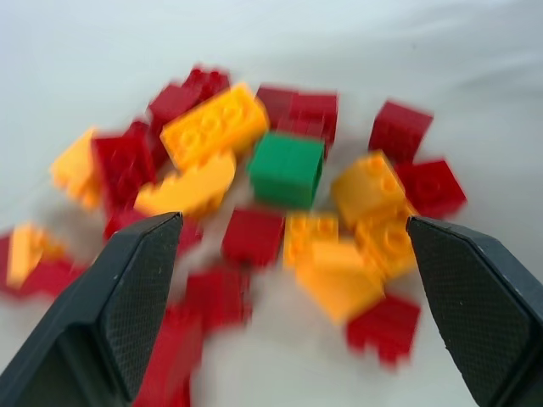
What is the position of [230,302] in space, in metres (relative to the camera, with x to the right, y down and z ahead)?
(-0.020, 0.047, 0.160)

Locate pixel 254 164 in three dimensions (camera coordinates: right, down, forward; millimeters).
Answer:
(-10, -23, 186)

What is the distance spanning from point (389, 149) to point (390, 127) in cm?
1.6

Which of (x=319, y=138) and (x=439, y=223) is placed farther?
(x=319, y=138)

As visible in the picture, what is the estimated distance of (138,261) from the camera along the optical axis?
7.0cm

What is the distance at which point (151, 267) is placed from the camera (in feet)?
0.251

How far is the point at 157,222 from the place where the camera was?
8.6 centimetres

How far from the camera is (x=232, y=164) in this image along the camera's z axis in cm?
19.6

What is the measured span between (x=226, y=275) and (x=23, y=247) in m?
0.103

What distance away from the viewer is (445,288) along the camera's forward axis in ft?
0.270

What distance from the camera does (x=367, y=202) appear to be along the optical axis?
17.3 cm

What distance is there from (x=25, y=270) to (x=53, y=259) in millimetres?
12

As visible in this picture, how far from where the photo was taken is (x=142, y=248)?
0.072m

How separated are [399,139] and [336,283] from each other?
9.6 centimetres

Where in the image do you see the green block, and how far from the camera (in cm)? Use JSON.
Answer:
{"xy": [288, 168], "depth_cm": 18.3}

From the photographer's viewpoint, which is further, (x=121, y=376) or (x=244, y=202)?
(x=244, y=202)

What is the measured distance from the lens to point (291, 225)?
0.584 feet

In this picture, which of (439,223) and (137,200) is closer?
(439,223)
